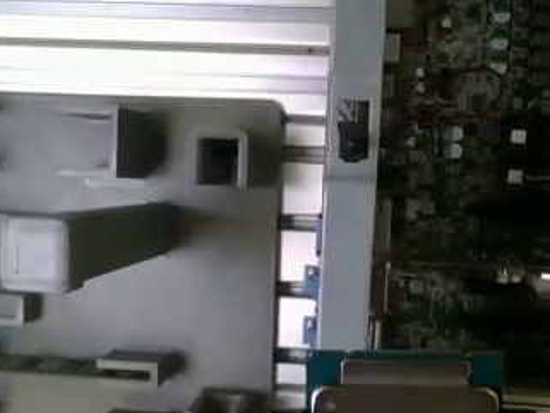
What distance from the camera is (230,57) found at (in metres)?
0.398

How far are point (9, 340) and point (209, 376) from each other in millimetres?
124

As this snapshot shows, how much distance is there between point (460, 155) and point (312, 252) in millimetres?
103

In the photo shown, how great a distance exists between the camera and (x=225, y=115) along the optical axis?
1.296ft

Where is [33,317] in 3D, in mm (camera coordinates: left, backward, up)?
(143, -418, -66)

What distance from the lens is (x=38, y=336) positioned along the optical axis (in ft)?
1.378

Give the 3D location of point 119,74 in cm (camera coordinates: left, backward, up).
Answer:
(9.0, -41.1, 7.7)

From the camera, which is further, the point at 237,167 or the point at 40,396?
the point at 40,396

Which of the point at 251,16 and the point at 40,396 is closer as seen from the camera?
the point at 251,16

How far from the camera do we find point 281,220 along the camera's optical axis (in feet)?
1.304

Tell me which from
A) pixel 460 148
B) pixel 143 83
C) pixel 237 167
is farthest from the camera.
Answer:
pixel 143 83

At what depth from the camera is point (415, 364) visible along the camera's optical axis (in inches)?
6.09

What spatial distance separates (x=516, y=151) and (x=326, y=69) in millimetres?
116

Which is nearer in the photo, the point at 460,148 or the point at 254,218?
the point at 460,148

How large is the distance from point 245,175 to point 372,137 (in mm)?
146

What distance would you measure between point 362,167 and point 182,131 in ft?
0.662

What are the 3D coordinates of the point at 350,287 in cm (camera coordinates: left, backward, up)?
(-2.5, -21.9, -2.6)

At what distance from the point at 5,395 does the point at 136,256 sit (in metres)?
0.151

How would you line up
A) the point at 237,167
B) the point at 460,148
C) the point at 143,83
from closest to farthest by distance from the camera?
the point at 460,148 → the point at 237,167 → the point at 143,83

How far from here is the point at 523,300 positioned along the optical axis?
0.354 metres

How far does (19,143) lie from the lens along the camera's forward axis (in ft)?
1.365

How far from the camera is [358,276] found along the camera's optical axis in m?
0.218

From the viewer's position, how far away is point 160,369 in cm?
38.9
